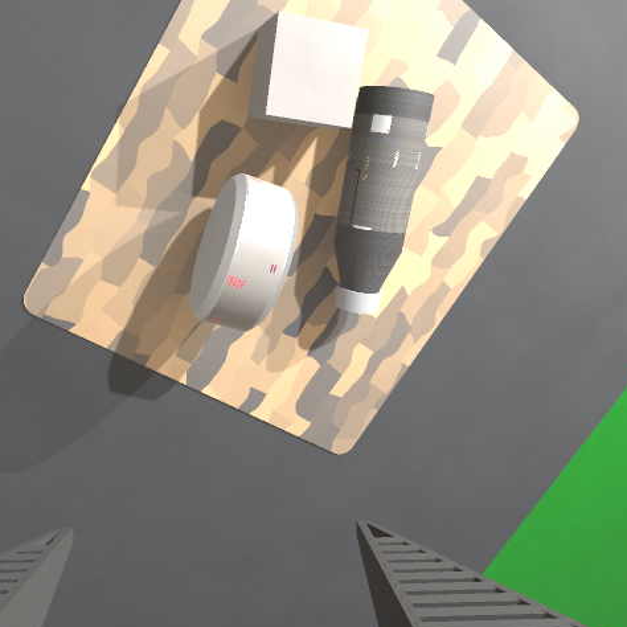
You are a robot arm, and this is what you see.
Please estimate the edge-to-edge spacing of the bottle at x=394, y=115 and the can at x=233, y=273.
40mm
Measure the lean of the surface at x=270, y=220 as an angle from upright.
52°
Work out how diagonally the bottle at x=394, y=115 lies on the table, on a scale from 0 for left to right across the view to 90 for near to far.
81°
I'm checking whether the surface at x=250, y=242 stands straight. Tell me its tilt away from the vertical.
72°
